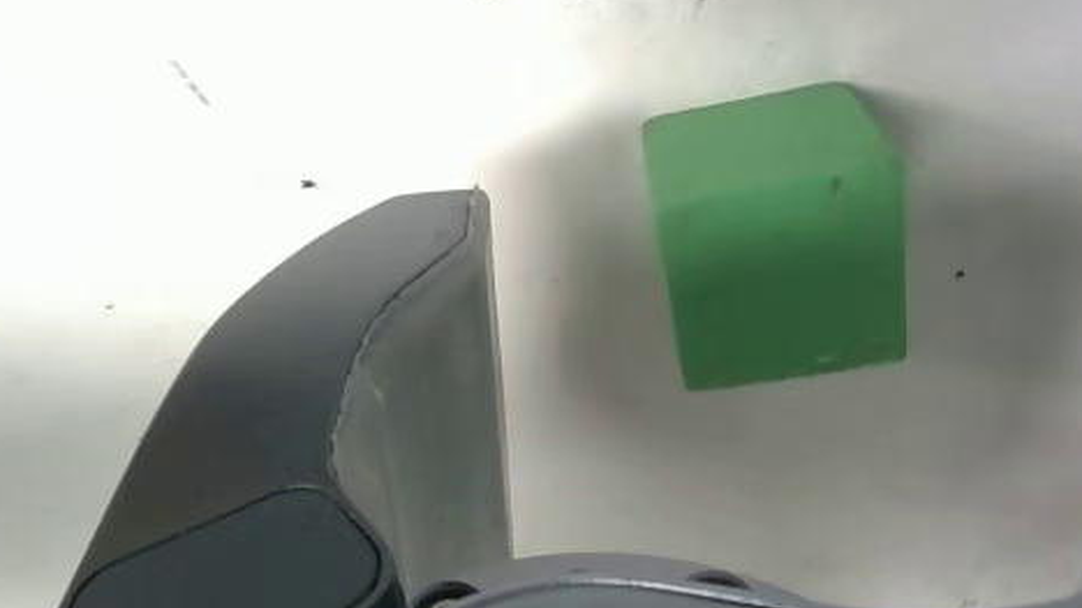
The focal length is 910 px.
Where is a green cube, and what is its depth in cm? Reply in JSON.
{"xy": [780, 234], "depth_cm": 15.1}
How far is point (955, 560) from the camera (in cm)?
23.9
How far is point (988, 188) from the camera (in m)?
0.184
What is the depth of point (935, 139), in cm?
18.0
